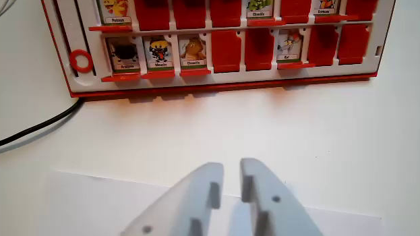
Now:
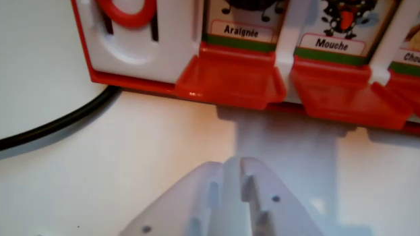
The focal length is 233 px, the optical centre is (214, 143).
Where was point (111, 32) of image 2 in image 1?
[77, 75]
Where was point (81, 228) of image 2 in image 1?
[74, 162]
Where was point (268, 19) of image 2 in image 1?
[135, 60]
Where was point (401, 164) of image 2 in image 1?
[208, 104]
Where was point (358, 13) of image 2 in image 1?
[163, 53]
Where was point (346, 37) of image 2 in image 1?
[164, 61]
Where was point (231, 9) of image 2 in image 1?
[121, 59]
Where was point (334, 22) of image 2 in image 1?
[157, 57]
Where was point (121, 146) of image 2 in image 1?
[88, 124]
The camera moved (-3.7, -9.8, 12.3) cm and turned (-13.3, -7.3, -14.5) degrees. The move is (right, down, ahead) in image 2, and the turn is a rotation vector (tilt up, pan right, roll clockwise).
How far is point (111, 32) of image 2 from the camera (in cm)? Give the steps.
Match in image 1: (77, 75)
Lens distortion: small
Corrected for the turn = (77, 75) rotated by (13.3, 7.3, 14.5) degrees = (130, -14)
Parallax in y = -14 - 32 = -46 px
Pixels from centre = -14 - 143 = -157 px
Depth = (focal length × move down - pixels from centre × move ahead) / parallax = (233 × (-9.8) - (-157) × 12.3) / (-46) = (-2283.4 - (-1931.1)) / (-46) = -352.3 / (-46) = 7.7 cm
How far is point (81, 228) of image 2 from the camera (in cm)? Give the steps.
Match in image 1: (74, 162)
Lens distortion: small
Corrected for the turn = (74, 162) rotated by (13.3, 7.3, 14.5) degrees = (115, 78)
Parallax in y = 78 - 228 = -150 px
Pixels from centre = 78 - 143 = -65 px
Depth = (focal length × move down - pixels from centre × move ahead) / parallax = (233 × (-9.8) - (-65) × 12.3) / (-150) = (-2283.4 - (-799.5)) / (-150) = -1483.9 / (-150) = 9.9 cm
